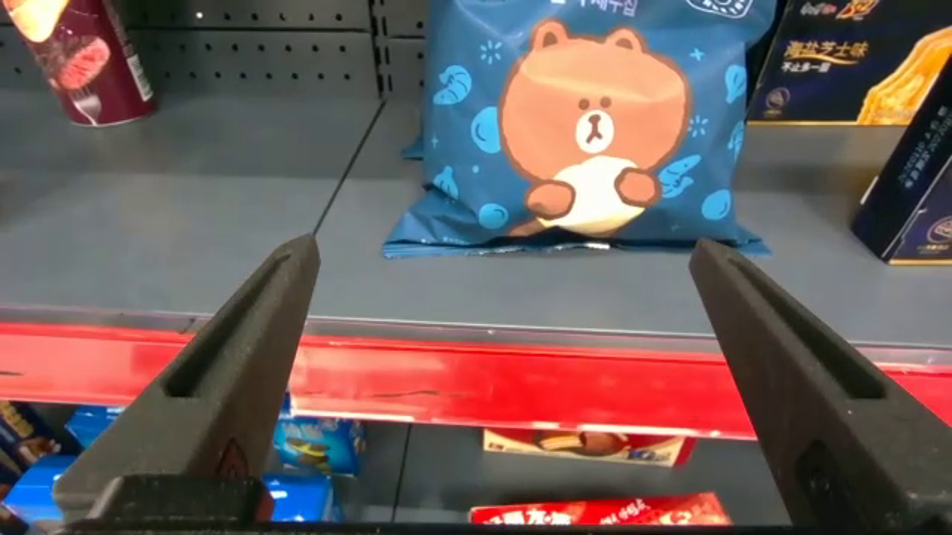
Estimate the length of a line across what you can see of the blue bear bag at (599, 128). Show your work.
Physical span ≈ 16.5 cm
Edge pixels: (424, 128), (744, 128)
Span in pixels = 744 - 424 = 320 px
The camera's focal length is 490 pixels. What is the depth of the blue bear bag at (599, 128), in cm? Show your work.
Distance from the camera = focal length × physical span / span in pixels = 490 × 16.5 / 320 = 25.3 cm
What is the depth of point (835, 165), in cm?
36.7
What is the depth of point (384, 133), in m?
0.40
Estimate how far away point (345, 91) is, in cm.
46.2
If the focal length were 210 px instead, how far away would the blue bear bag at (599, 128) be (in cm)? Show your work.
Distance from the camera = focal length × physical span / span in pixels = 210 × 16.5 / 320 = 10.8 cm
